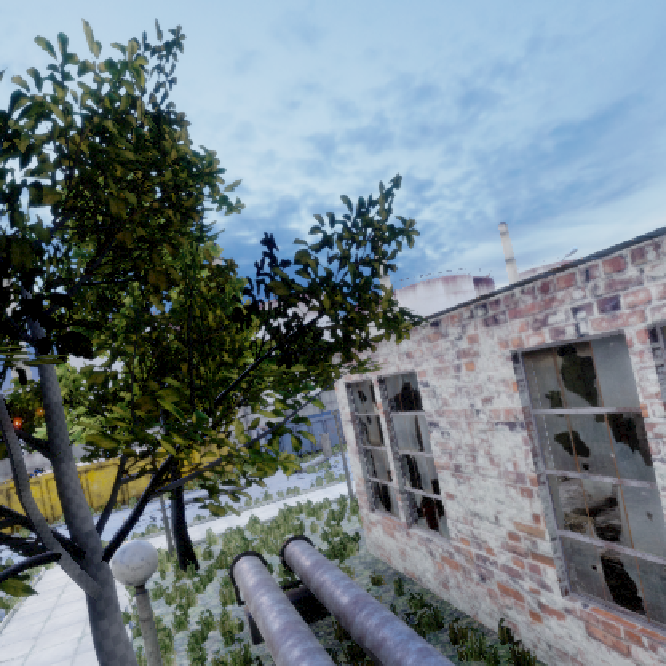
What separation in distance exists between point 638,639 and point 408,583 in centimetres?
567

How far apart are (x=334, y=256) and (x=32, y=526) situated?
364 cm

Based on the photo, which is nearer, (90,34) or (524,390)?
(90,34)

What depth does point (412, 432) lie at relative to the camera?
42.8 ft

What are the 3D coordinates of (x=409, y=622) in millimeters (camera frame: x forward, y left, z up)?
(8479, -1351, -5036)

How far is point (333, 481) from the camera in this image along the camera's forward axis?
71.7ft

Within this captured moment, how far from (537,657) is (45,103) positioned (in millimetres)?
8859

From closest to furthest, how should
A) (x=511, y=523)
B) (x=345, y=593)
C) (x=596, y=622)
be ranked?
1. (x=596, y=622)
2. (x=511, y=523)
3. (x=345, y=593)

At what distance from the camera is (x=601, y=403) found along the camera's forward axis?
1553 cm

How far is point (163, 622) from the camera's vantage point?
36.0 feet

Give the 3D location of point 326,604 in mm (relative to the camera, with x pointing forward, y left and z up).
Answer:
(7628, 75, -4194)

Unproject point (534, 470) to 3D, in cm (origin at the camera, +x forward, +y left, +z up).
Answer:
(617, -256, -175)

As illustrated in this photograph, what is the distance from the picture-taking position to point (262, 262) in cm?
563

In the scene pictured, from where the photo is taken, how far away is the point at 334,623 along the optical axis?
9.07 metres

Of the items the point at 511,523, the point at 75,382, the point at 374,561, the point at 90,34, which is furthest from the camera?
the point at 75,382

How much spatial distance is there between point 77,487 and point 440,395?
17.0ft

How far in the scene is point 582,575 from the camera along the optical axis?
27.7 ft

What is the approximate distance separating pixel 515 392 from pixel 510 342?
64 cm

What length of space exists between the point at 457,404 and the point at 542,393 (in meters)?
8.51

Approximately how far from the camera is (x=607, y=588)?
25.7 ft

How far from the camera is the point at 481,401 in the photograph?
703 cm

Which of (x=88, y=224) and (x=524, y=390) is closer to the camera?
(x=524, y=390)
